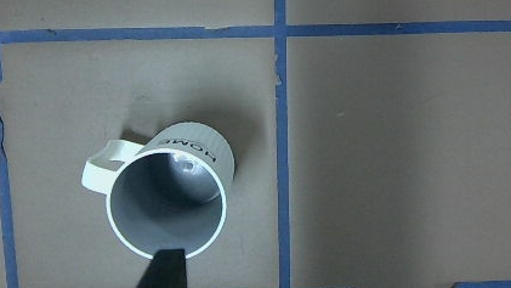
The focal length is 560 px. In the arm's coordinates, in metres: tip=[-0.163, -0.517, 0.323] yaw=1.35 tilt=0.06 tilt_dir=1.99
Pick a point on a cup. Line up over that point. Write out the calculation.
Cup: at (171, 195)
Where the gripper would land: (309, 99)
Error right in the picture ≈ -0.122 m
Error up in the picture ≈ -0.081 m
Picture right, in the arm's axes = (cos(yaw), sin(yaw)) = (cos(1.35), sin(1.35)) = (0.219, 0.976)
Picture up, in the arm's axes = (-sin(yaw), cos(yaw)) = (-0.976, 0.219)
Move = error right * picture right + error up * picture up = -0.122 * (0.219, 0.976) + (-0.081) * (-0.976, 0.219) = (0.052, -0.137) m
Goal = tip + move = (-0.163, -0.517) + (0.052, -0.137) = (-0.111, -0.654) m
Length of the move = sqrt(0.052^2 + (-0.137)^2) = 0.147 m
Lined up before the move (within 0.02 m)? 0.147 >= 0.02, so no
